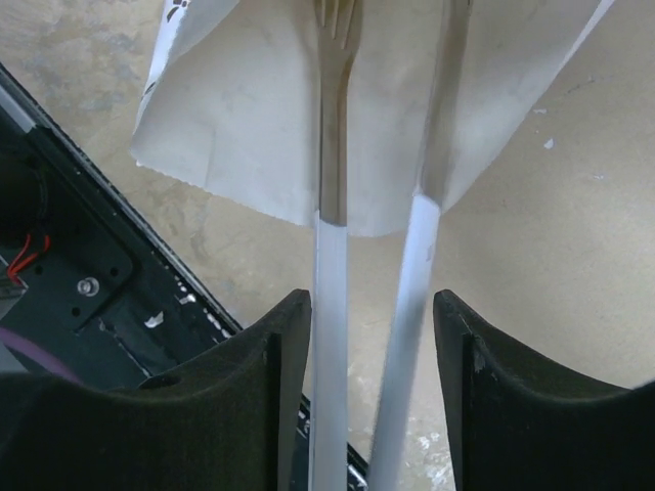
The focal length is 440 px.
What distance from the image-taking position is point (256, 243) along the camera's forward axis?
0.309 meters

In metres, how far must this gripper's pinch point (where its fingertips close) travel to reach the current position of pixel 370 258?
0.144

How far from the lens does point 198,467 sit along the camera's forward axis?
65 mm

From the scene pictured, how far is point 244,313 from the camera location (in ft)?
1.021

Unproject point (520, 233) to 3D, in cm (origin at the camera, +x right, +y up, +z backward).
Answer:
(12.3, 0.8, -27.0)

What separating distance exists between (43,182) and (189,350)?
0.503 ft

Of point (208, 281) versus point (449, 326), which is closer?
point (449, 326)

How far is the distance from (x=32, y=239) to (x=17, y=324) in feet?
0.213

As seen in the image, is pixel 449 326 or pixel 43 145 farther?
pixel 43 145

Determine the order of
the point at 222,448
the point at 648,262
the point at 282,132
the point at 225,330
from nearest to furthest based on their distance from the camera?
1. the point at 222,448
2. the point at 282,132
3. the point at 648,262
4. the point at 225,330

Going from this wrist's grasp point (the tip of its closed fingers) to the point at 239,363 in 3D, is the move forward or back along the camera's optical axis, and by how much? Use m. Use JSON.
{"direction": "back", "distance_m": 0.062}

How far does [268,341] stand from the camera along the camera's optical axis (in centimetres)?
10.1

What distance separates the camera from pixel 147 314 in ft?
1.058

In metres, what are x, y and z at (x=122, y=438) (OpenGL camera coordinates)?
(-0.022, -0.021, -0.050)

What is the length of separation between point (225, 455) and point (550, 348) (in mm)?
252

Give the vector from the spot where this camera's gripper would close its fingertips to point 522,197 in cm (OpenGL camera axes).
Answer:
(10.9, 4.8, -12.1)

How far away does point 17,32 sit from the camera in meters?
0.347

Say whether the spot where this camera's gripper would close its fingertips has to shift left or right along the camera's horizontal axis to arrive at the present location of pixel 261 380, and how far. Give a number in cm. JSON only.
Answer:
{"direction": "left", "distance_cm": 2.9}

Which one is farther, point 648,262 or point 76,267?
point 76,267

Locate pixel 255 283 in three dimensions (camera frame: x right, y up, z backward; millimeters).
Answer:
(-48, -26, -310)

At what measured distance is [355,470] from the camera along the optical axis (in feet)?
0.958

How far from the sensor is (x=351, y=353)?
11.62 inches

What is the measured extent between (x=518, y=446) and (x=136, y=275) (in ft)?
1.006

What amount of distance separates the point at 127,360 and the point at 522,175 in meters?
0.296

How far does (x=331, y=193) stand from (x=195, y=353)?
199mm

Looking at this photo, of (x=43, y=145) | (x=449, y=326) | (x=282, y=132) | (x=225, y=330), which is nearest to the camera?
(x=449, y=326)

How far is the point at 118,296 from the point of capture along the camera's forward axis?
32.6 centimetres
